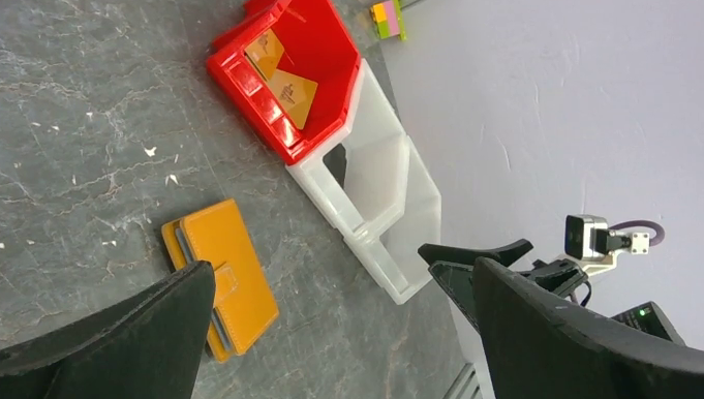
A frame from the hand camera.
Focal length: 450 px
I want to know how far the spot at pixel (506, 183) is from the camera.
Seen from the camera, the spot at pixel (506, 183) lies at a depth of 82.1cm.
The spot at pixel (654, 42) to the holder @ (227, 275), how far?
The estimated distance from the holder @ (227, 275) to the spot at pixel (654, 42) is 76.1cm.
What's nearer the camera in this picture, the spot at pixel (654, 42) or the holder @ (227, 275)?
For the spot at pixel (654, 42) versus the holder @ (227, 275), closer to the camera is the holder @ (227, 275).
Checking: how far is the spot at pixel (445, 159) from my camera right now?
Relative to the camera, the spot at pixel (445, 159) sits at a depth of 87.1cm.
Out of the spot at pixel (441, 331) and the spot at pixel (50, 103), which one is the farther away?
Given the spot at pixel (441, 331) and the spot at pixel (50, 103), the farther one from the lens is the spot at pixel (441, 331).
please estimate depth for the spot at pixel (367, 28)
Seen from the camera, the spot at pixel (367, 28) lies at a depth of 84.8cm.
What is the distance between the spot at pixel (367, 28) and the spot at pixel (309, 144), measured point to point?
Straight-line distance, the spot at pixel (367, 28) to the spot at pixel (309, 144): 50.9cm.
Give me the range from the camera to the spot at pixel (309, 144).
From where the picture was taken, the spot at pixel (309, 144) is about 42.1cm away.
